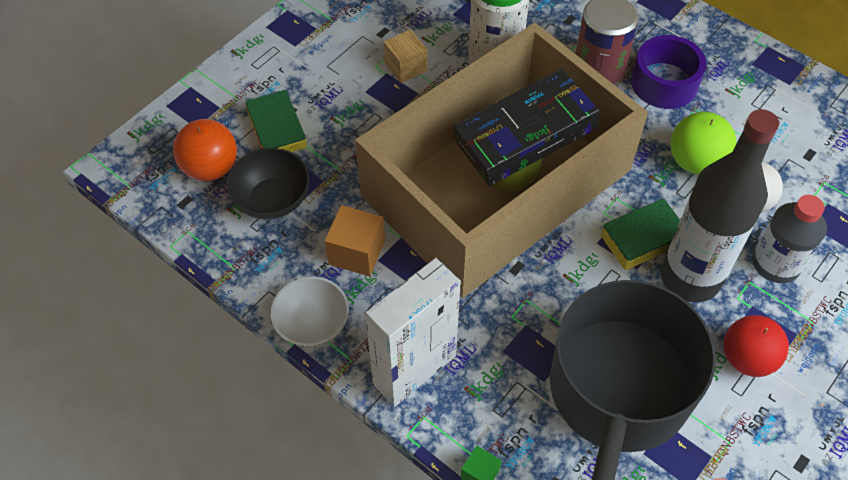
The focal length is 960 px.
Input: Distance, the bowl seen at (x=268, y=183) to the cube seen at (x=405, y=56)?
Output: 0.9ft
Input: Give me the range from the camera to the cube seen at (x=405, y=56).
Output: 4.4ft
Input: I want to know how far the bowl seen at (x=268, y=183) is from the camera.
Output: 4.1ft
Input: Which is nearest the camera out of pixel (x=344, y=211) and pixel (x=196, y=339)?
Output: Pixel (x=344, y=211)
